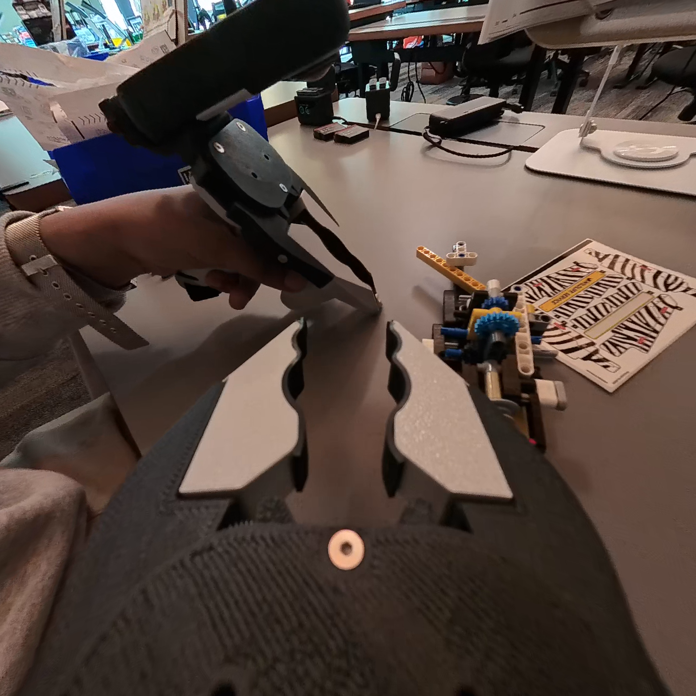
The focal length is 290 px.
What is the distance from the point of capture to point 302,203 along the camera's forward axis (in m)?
0.207

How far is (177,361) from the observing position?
0.796 ft

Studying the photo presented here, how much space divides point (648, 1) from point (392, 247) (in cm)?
27.1

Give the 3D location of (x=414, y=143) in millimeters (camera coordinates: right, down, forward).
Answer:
(115, -352, 501)

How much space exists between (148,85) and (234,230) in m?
0.072

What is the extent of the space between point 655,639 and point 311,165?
593mm

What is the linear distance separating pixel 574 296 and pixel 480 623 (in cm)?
26.8

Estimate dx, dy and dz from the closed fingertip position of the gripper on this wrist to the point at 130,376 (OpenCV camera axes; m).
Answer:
(-0.178, 0.037, 0.086)

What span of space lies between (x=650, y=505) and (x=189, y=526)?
0.670 feet

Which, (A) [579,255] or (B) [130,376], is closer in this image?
(B) [130,376]

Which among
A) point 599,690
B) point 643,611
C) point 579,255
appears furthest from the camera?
point 579,255

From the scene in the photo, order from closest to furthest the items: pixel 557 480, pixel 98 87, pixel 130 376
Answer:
pixel 557 480 < pixel 130 376 < pixel 98 87

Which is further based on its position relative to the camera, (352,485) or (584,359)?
(584,359)

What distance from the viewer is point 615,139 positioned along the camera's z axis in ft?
1.313

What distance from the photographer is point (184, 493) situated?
62 mm

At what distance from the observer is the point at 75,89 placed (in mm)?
326

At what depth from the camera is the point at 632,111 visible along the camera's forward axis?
2352mm

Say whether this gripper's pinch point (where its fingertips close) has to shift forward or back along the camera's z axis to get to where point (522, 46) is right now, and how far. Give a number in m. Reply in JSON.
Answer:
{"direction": "forward", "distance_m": 1.444}

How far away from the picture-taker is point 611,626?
0.045 m

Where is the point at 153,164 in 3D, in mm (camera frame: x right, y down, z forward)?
(-263, -248, 394)

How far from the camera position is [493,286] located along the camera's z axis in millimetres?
174

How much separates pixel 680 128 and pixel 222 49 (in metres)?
0.621

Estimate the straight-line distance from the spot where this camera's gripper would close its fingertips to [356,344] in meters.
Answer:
0.081

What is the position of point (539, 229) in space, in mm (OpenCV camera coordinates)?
(198, -122, 301)

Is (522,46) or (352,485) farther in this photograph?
(522,46)

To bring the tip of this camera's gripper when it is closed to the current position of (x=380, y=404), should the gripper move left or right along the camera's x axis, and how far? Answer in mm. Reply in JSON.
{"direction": "right", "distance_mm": 22}

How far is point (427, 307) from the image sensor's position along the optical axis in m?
0.249
